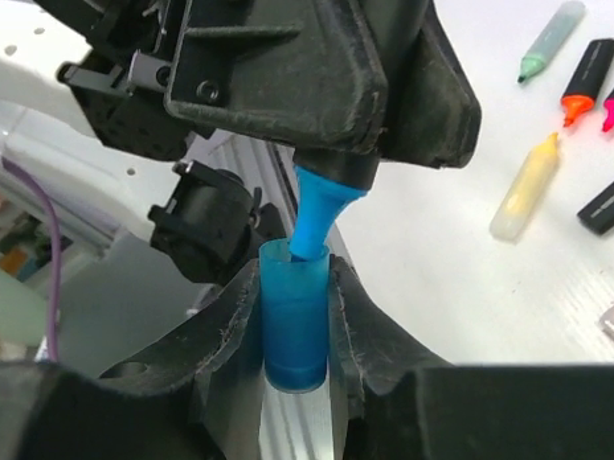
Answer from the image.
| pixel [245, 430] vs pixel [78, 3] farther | pixel [78, 3] |
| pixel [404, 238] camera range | 465 millimetres |
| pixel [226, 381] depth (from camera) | 75 millimetres |
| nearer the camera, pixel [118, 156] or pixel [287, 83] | pixel [287, 83] |
